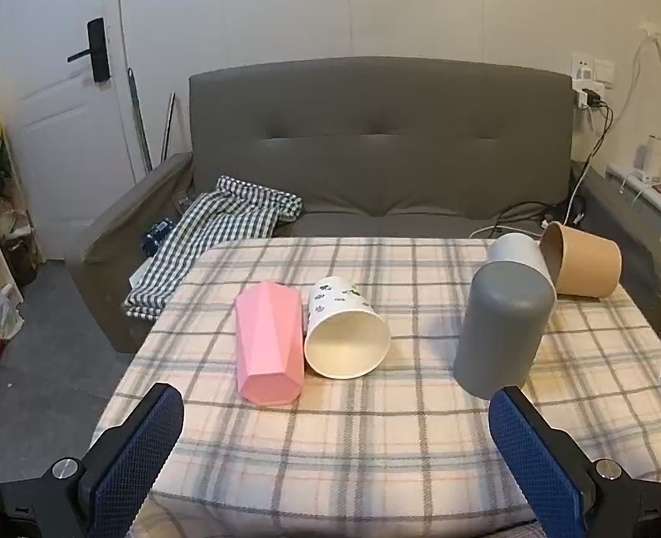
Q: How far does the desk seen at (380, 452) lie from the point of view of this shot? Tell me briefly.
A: Around 26.0cm.
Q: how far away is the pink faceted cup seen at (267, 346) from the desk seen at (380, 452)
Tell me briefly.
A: 12.0cm or so.
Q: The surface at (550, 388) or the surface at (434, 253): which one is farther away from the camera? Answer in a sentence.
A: That would be the surface at (434, 253).
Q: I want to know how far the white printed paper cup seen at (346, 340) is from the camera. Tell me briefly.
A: Approximately 32.7cm.
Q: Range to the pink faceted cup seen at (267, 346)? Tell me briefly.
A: Maybe 29.2cm.
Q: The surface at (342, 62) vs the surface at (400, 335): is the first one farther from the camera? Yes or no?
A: Yes.
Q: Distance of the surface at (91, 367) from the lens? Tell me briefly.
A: Around 104.1cm.
